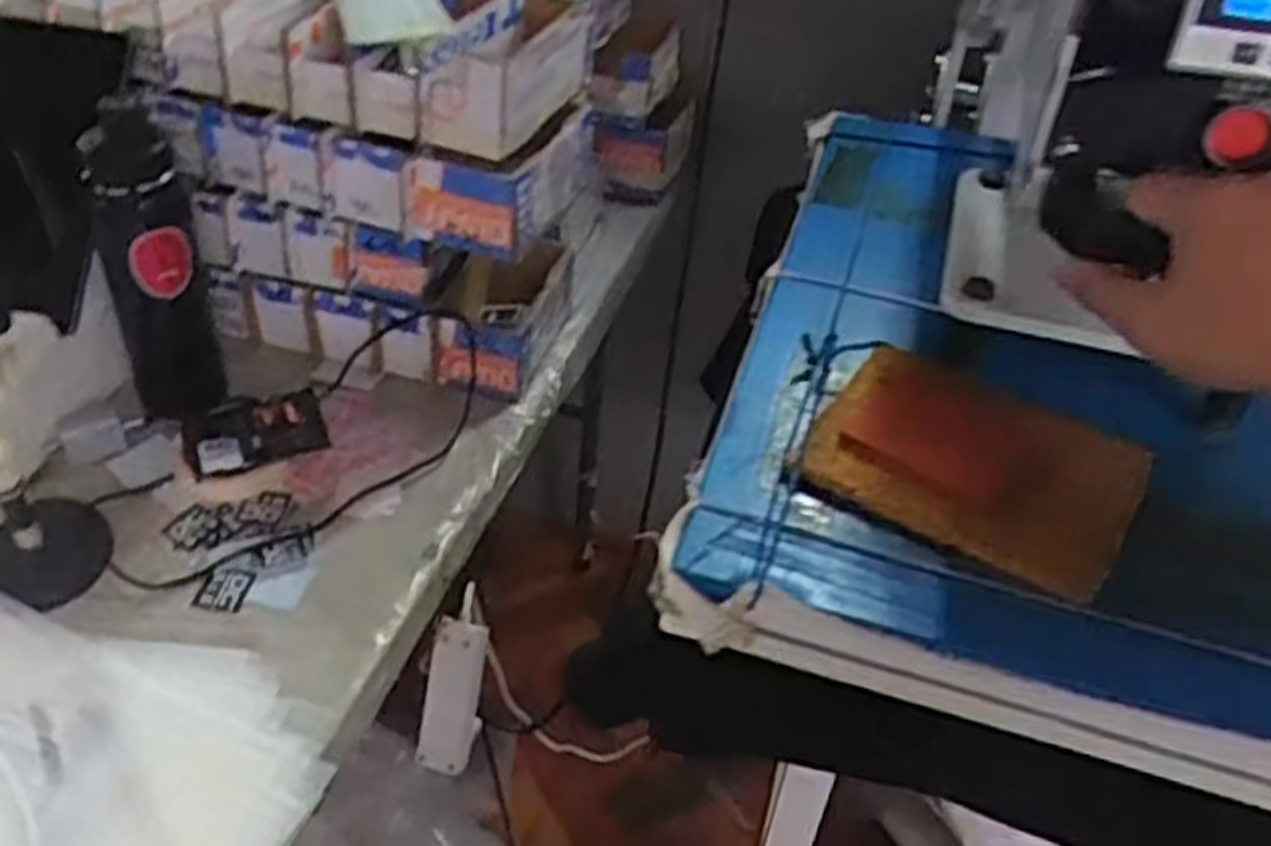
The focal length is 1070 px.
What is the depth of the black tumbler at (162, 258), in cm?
88.4
